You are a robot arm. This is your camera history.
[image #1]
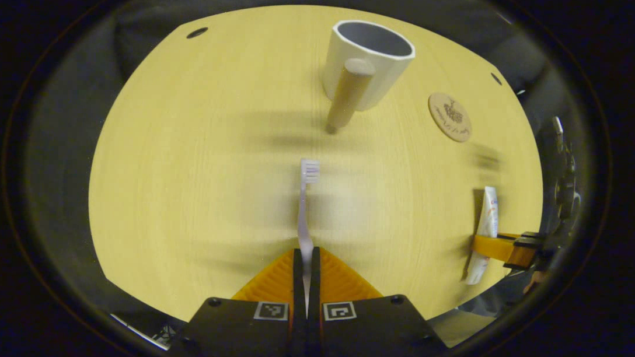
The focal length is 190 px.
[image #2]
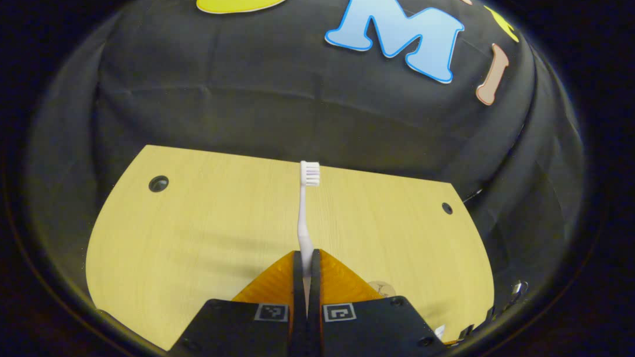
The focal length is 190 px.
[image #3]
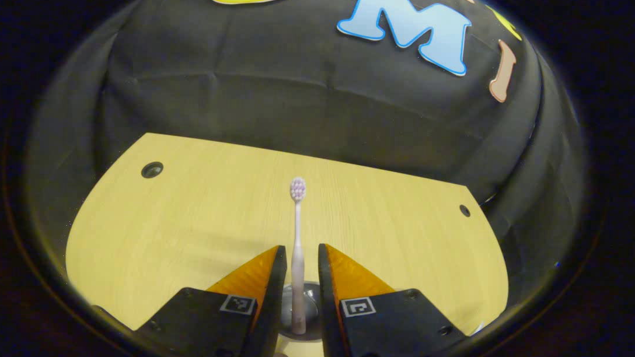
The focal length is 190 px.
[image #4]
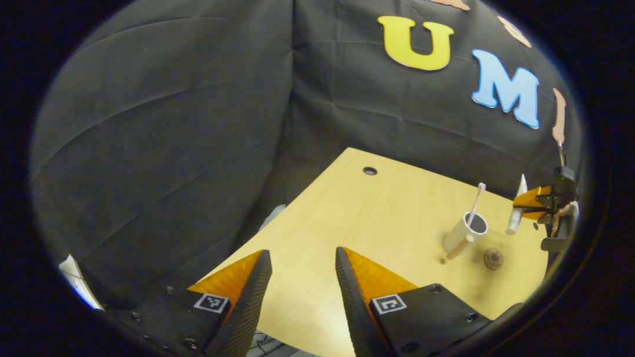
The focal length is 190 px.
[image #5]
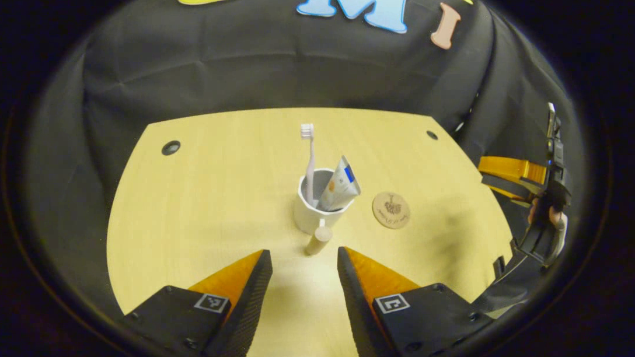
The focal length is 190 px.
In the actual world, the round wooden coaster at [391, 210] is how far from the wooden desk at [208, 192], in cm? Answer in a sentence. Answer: Measured point to point, the round wooden coaster at [391, 210] and the wooden desk at [208, 192] are 39.5 cm apart.
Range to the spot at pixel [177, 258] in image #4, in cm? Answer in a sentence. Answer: Relative to the camera, the spot at pixel [177, 258] in image #4 sits at a depth of 58.4 cm.
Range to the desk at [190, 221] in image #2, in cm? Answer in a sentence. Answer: The distance between the lens and the desk at [190, 221] in image #2 is 31.2 cm.
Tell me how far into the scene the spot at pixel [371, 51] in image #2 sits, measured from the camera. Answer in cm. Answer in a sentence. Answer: From the look of it, the spot at pixel [371, 51] in image #2 is 34.4 cm from the camera.
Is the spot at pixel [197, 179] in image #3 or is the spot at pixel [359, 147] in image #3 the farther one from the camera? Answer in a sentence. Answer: In terms of distance to the camera, between the spot at pixel [197, 179] in image #3 and the spot at pixel [359, 147] in image #3 the larger belongs to the spot at pixel [359, 147] in image #3.
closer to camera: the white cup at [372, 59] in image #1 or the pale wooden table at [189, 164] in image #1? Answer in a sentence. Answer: From the camera's viewpoint, the closer of the white cup at [372, 59] in image #1 and the pale wooden table at [189, 164] in image #1 is the white cup.
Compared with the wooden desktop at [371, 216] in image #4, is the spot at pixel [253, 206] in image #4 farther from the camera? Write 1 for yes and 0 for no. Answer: 1
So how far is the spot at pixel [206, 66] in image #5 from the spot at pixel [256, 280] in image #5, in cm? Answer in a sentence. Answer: The distance of the spot at pixel [206, 66] in image #5 from the spot at pixel [256, 280] in image #5 is about 62.5 cm.
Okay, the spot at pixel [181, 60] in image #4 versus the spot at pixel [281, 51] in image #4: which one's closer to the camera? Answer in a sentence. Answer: Comparing the spot at pixel [181, 60] in image #4 and the spot at pixel [281, 51] in image #4, the smaller distance from the camera belongs to the spot at pixel [181, 60] in image #4.
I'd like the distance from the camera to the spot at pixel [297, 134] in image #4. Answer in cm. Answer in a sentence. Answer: Relative to the camera, the spot at pixel [297, 134] in image #4 sits at a depth of 102.5 cm.
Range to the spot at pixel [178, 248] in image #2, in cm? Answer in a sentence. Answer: In camera coordinates, the spot at pixel [178, 248] in image #2 has a depth of 26.0 cm.
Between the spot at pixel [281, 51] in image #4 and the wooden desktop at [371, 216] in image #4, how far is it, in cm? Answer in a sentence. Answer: The distance of the wooden desktop at [371, 216] in image #4 from the spot at pixel [281, 51] in image #4 is about 97.0 cm.
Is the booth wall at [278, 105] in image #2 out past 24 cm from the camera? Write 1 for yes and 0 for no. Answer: 1
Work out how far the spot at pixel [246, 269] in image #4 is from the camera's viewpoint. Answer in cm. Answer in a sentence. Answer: Seen from the camera, the spot at pixel [246, 269] in image #4 lies at a depth of 10.7 cm.
